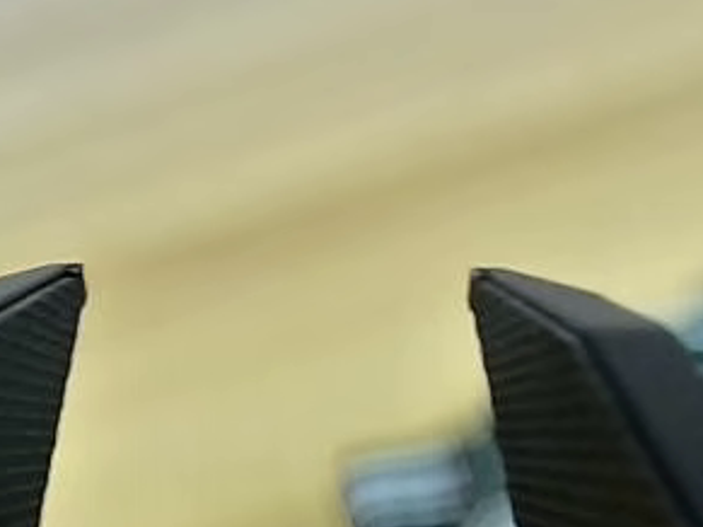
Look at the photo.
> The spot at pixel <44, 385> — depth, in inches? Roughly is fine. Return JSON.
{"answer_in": 3}
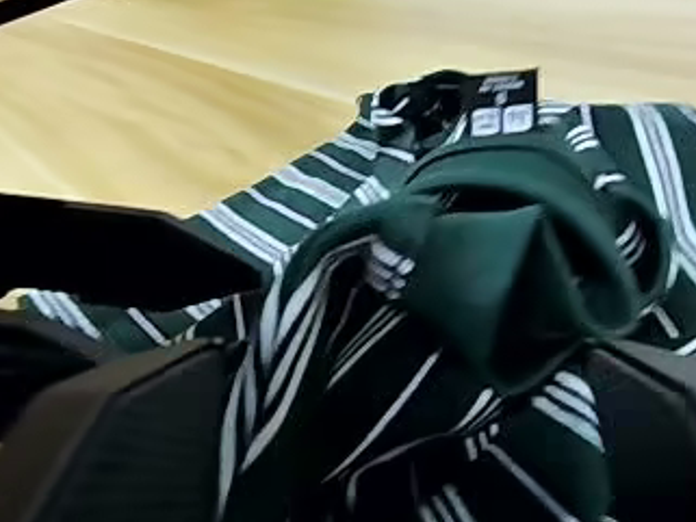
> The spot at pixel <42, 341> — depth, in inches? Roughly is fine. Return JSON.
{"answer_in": 6}
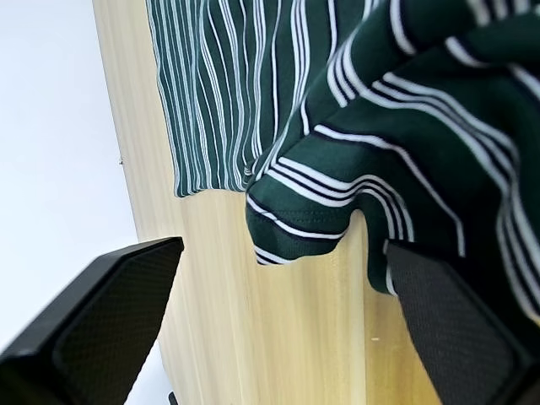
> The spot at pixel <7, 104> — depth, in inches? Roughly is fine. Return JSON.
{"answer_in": 22}
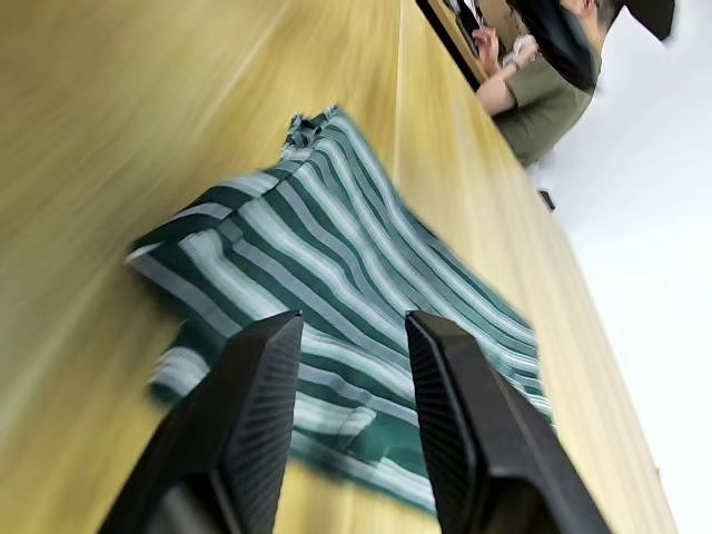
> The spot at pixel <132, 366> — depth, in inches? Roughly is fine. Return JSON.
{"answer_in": 4}
